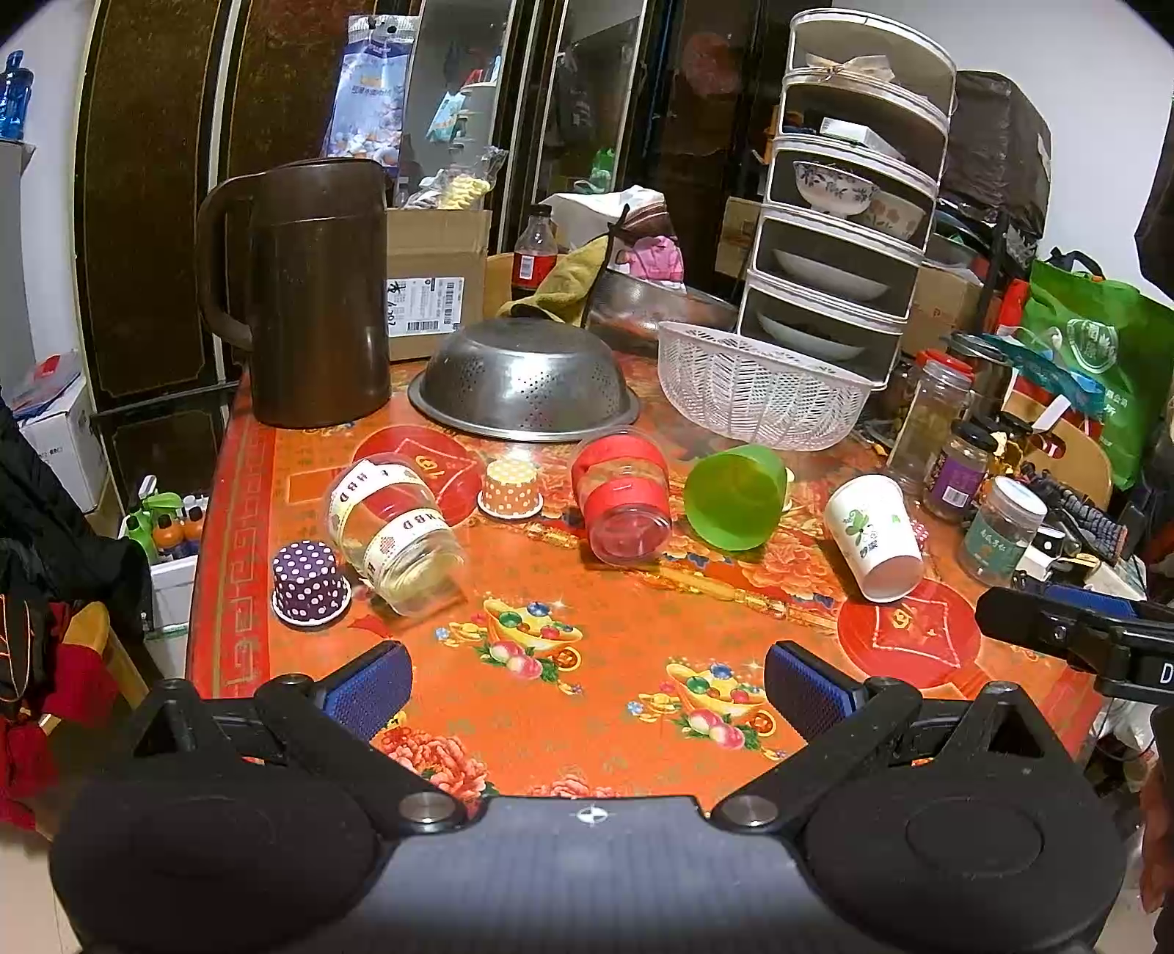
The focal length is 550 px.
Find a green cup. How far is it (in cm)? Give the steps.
Position in the image: (734, 496)
Edge pixels: (723, 551), (743, 444)
Size in the image = √((743 − 723)² + (551 − 444)²) = 109 px
Physical size ≈ 8.0 cm
Distance = focal length × physical size ÷ size in the image = 550 × 8.0 ÷ 109 = 40.4 cm
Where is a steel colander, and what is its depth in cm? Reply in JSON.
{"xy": [525, 379], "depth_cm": 50.0}
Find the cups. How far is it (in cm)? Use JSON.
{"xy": [310, 584], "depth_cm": 27.0}
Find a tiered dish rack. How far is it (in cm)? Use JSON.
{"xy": [844, 191], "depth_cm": 49.6}
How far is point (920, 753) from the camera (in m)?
0.083
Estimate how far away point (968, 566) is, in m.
0.416
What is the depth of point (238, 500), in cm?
36.7
